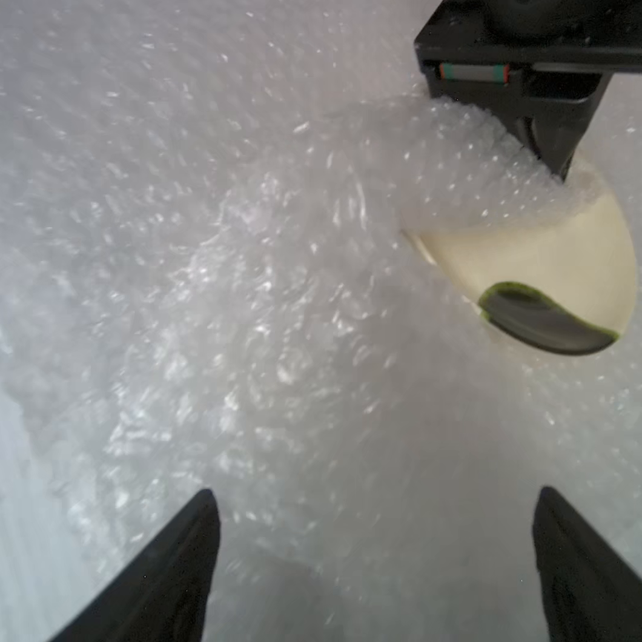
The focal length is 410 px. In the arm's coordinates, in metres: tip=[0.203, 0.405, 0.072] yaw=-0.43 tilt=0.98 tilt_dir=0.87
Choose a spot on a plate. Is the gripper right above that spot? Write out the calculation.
Plate: pixel (543, 257)
Spot straight below the gripper: (316, 504)
Offset right in the picture ~ 0.109 m
Offset up in the picture ~ 0.107 m
Picture right, in the arm's axes = (cos(yaw), sin(yaw)) = (cos(-0.43), sin(-0.43)) = (0.909, -0.417)
Picture up, in the arm's axes = (-sin(yaw), cos(yaw)) = (0.417, 0.909)
Move = offset right * picture right + offset up * picture up = 0.109 * (0.909, -0.417) + 0.107 * (0.417, 0.909) = (0.144, 0.052) m
New position = tip + move = (0.203, 0.405) + (0.144, 0.052) = (0.347, 0.457) m
Length of the move = sqrt(0.144**2 + 0.052**2) = 0.153 m
Lined up (within 0.02 m)? 0.153 >= 0.02, so no
